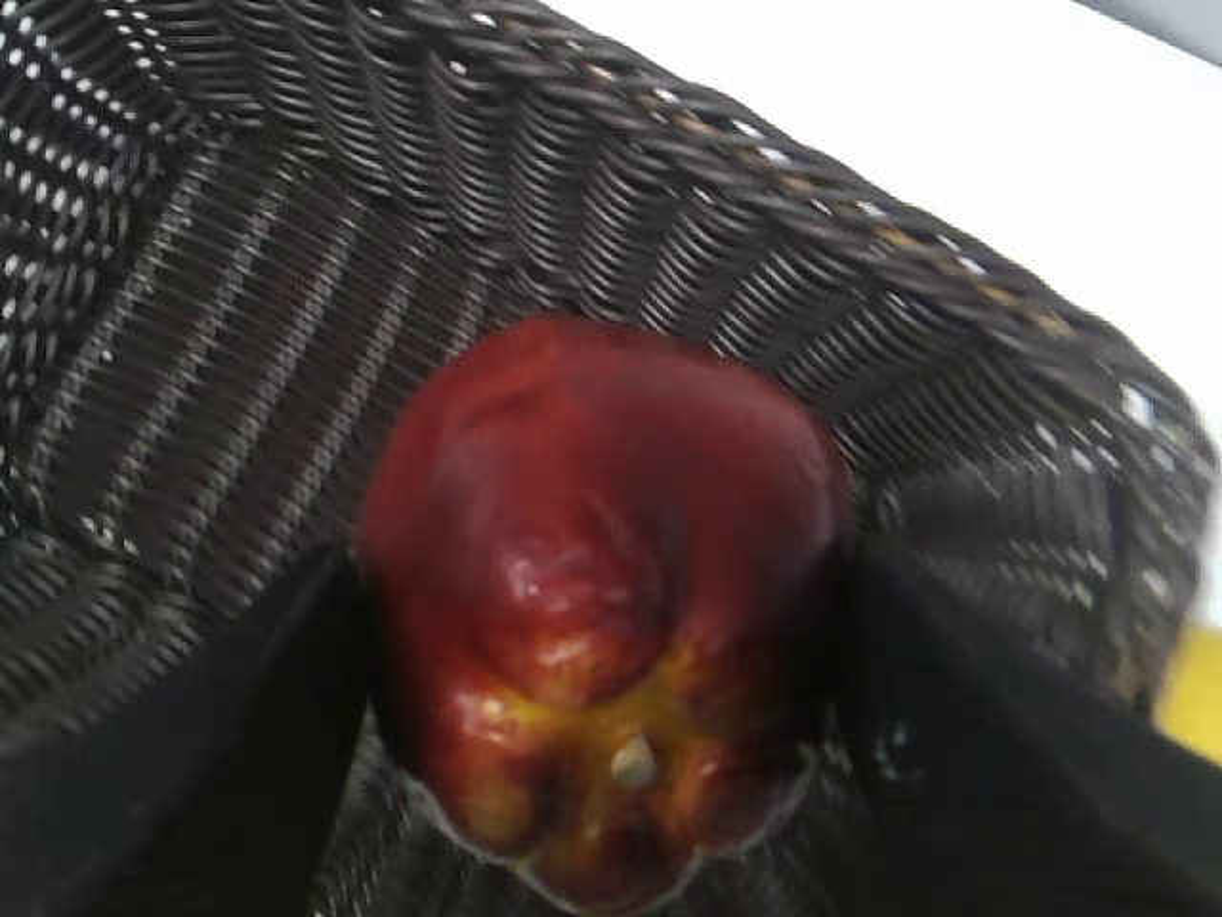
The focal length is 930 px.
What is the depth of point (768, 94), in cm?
27.5
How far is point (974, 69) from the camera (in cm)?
27.4
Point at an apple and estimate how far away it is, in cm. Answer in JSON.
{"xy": [602, 612], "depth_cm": 8.9}
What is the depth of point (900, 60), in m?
0.275
